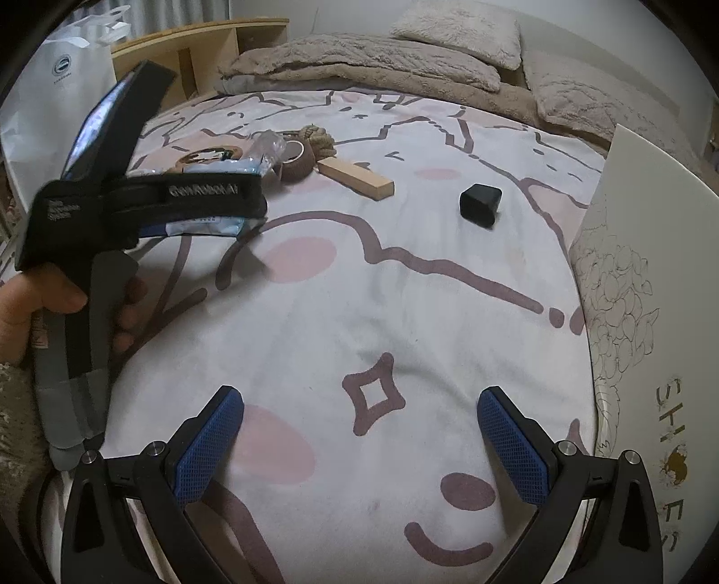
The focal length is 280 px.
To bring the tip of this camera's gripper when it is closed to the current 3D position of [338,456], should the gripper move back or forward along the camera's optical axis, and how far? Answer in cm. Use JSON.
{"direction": "back", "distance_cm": 3.7}

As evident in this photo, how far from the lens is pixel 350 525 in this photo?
7.6 cm

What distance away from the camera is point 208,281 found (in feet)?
0.497

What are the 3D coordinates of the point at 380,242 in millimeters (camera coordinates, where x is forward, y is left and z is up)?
(165, -11, 41)

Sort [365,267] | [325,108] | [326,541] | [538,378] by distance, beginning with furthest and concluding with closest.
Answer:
[325,108] > [365,267] > [538,378] > [326,541]

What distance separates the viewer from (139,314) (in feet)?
0.446

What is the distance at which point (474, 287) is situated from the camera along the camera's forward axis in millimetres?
143

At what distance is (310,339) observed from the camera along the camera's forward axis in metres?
0.124

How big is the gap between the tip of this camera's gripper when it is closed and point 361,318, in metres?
0.032

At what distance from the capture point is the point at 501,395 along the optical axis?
93 millimetres

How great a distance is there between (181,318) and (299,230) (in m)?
0.095

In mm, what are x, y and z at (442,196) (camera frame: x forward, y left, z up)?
(203, -65, 90)

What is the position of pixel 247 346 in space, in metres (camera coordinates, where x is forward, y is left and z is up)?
(0.122, 0.054, -0.017)

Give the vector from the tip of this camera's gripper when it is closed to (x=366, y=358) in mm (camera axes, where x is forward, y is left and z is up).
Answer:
(-12, -1, 15)

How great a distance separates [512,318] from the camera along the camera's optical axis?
130 mm

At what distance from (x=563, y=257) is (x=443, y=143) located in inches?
8.36

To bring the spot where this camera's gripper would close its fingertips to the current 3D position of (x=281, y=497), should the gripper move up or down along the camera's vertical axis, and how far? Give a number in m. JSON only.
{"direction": "down", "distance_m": 0.032}

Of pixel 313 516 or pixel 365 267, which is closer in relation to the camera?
pixel 313 516

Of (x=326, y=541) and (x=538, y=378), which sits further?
(x=538, y=378)

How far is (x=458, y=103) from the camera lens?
1.602 ft

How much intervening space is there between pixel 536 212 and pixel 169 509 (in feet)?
0.936

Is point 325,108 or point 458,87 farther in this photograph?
point 458,87

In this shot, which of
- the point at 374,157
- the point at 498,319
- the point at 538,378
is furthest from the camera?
the point at 374,157

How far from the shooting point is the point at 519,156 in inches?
11.03

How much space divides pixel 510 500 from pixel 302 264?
6.15 inches

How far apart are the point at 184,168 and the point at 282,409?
1.035 feet

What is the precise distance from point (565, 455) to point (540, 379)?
59 mm
